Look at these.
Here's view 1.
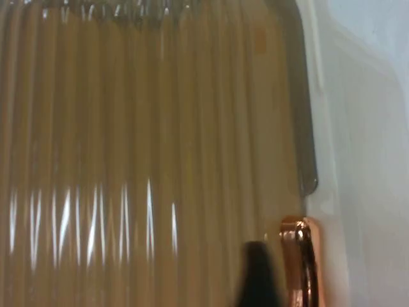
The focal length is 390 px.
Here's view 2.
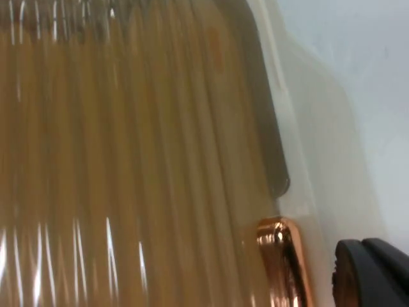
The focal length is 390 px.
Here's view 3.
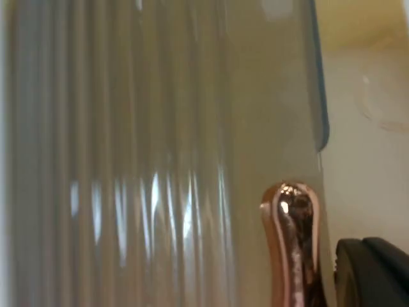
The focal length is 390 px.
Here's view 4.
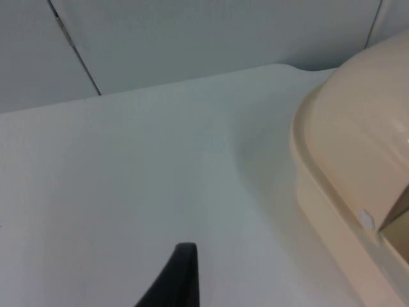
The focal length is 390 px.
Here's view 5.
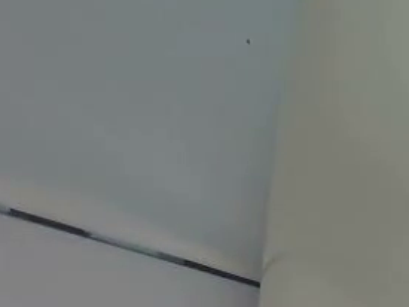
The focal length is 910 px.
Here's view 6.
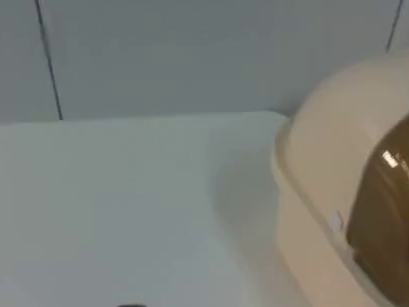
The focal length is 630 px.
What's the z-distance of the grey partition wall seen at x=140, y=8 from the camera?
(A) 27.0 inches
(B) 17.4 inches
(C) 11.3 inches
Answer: (A) 27.0 inches
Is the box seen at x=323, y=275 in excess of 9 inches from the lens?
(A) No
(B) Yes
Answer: (B) Yes
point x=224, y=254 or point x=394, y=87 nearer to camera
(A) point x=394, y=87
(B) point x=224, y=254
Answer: (A) point x=394, y=87
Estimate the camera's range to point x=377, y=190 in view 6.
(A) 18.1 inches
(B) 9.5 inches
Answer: (A) 18.1 inches
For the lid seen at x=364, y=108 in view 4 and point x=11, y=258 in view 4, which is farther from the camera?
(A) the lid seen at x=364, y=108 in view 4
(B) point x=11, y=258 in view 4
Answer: (B) point x=11, y=258 in view 4
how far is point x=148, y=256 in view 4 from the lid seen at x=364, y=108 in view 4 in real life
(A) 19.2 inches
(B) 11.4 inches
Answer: (B) 11.4 inches
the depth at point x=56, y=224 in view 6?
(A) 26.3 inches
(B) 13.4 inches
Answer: (A) 26.3 inches
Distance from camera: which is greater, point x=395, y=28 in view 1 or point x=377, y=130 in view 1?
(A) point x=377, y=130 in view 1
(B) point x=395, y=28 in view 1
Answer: (B) point x=395, y=28 in view 1
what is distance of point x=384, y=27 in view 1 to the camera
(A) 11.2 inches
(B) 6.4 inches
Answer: (A) 11.2 inches
